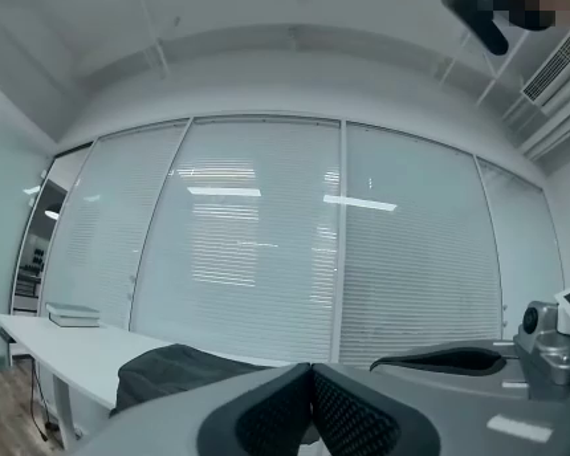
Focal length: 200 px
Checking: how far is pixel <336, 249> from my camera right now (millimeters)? 1006
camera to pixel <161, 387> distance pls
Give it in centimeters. 28.0
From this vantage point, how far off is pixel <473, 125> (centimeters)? 142.7
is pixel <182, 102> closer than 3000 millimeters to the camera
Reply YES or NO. YES
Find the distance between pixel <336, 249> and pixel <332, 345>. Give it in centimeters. 48.0
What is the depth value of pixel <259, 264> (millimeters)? 998
